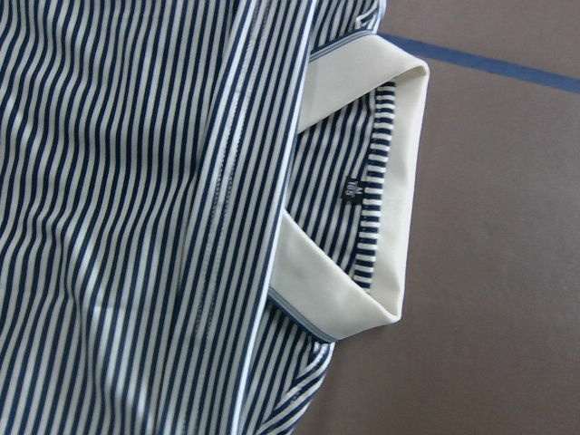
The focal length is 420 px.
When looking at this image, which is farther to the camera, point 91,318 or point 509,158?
point 509,158

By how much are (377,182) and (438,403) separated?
0.13m

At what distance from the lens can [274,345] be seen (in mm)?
231

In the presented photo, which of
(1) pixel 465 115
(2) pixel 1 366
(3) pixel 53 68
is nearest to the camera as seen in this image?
(2) pixel 1 366

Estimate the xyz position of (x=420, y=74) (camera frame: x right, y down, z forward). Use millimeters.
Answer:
(78, -85, 252)

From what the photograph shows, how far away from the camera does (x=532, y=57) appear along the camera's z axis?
271mm

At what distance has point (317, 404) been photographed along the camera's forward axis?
23.0cm

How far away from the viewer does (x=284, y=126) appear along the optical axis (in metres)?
0.23

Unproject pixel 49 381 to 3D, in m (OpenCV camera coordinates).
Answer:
(-0.124, 0.085, 0.214)

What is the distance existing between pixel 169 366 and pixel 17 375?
0.253 feet

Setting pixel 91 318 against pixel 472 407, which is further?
pixel 472 407

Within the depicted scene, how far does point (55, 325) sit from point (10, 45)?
0.16m

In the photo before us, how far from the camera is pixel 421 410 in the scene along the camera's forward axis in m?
0.24

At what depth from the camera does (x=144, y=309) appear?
221 millimetres

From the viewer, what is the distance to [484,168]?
25.8 cm

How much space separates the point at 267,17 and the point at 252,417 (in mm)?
222

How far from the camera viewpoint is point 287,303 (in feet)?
0.75

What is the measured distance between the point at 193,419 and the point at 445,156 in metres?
0.20

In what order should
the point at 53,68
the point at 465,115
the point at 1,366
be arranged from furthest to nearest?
the point at 465,115, the point at 53,68, the point at 1,366

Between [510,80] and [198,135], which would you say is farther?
[510,80]

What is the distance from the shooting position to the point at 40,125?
232 millimetres

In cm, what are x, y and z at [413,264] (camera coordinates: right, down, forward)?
(7.2, 2.8, 24.7)

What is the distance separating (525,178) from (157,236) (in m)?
0.22
